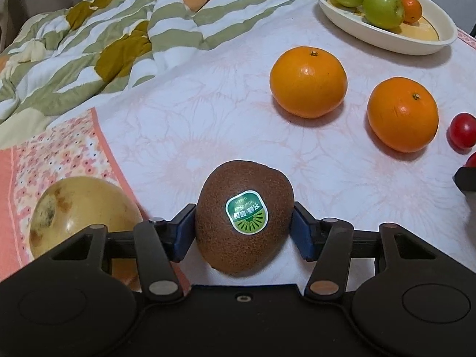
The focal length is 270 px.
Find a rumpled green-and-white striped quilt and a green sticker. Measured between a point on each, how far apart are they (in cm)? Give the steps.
Rumpled green-and-white striped quilt: pixel (98, 39), depth ≈ 66.2 cm
Green sticker: pixel (244, 218), depth ≈ 12.4 cm
Offset in the image plane ≈ 54.3 cm
Depth offset = 66.2 - 12.4 = 53.8 cm
Straight-line distance = √(offset in the image plane² + depth offset²) = √(54.3² + 53.8²) = 76.4 cm
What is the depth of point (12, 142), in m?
0.43
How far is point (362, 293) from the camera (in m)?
0.06
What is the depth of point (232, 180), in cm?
13.5
